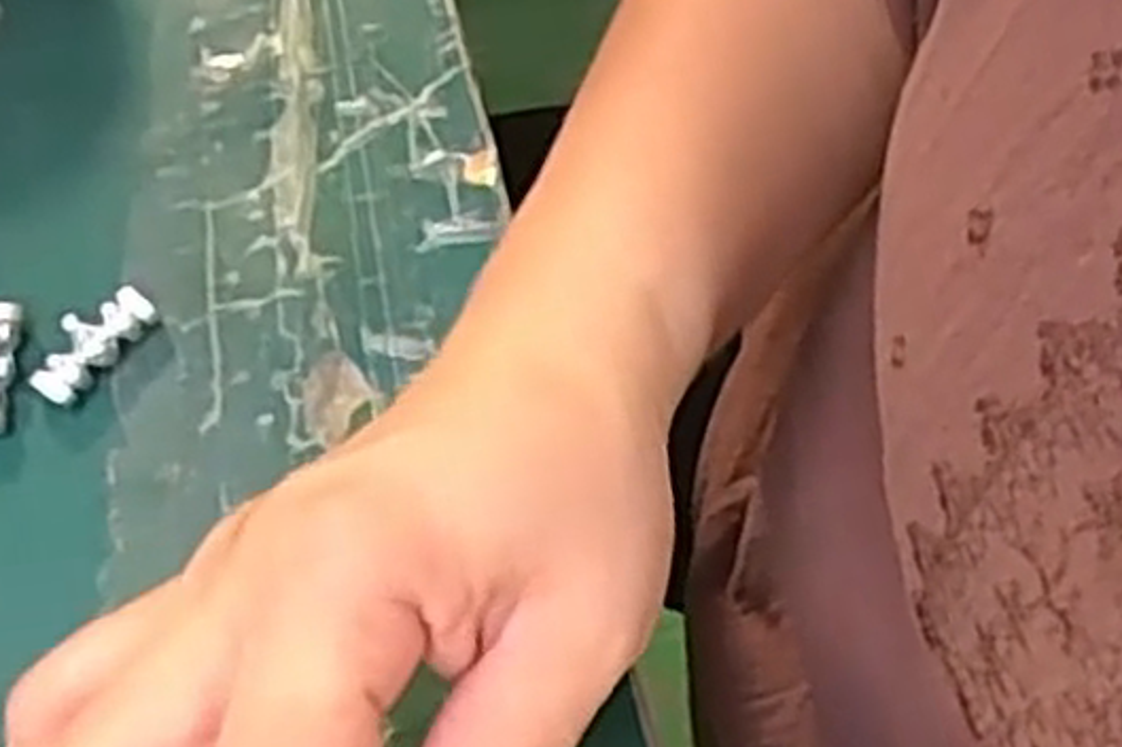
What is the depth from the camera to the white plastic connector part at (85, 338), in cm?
32.7
